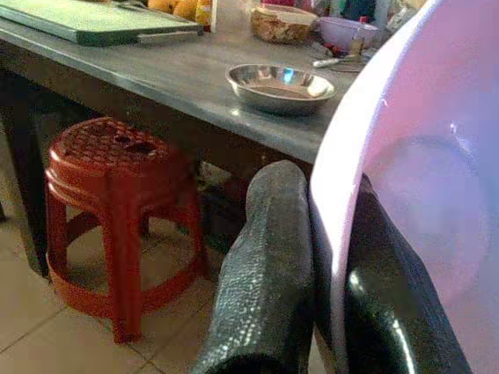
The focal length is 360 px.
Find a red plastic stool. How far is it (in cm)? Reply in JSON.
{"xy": [118, 180], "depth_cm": 66.9}
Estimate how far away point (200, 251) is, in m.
0.922
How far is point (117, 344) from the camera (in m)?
0.832
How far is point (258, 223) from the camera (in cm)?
6.5
